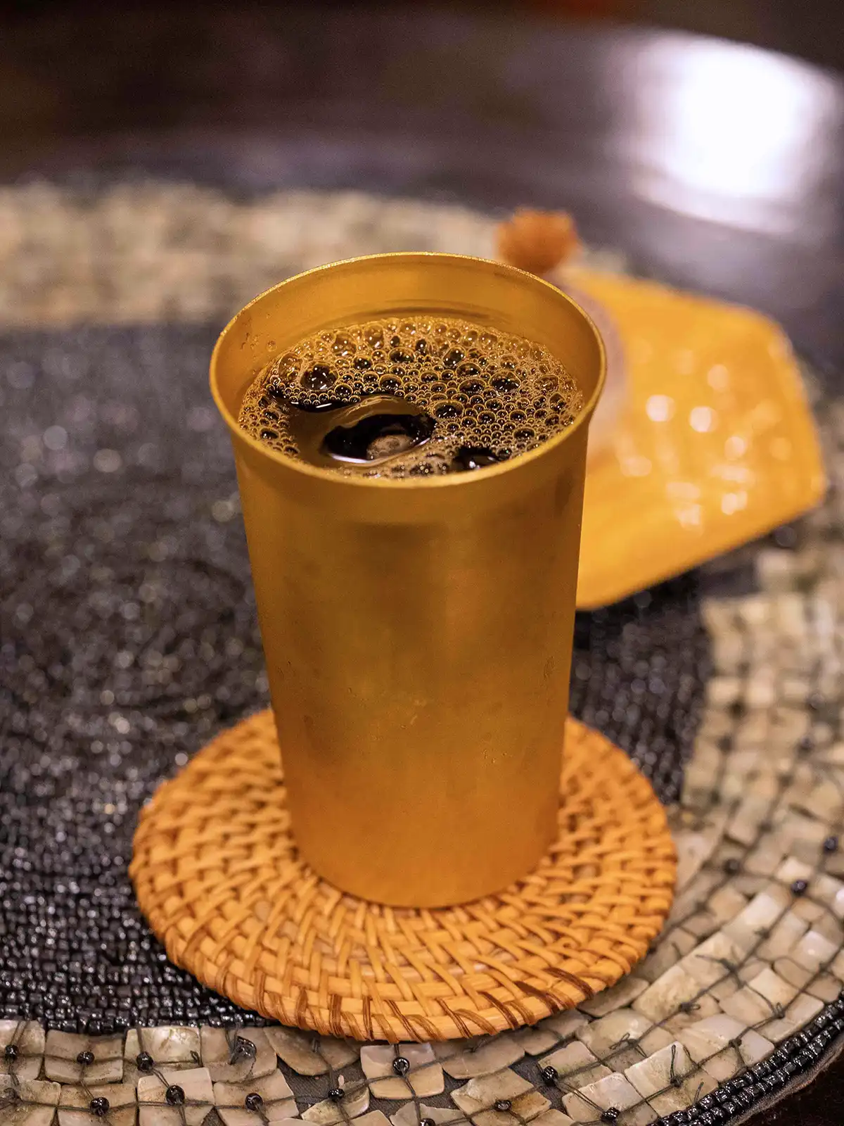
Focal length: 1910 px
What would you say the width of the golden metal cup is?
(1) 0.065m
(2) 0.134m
1
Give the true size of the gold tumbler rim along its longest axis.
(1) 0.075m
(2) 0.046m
1
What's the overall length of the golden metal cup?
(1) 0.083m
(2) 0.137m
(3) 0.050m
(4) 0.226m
2
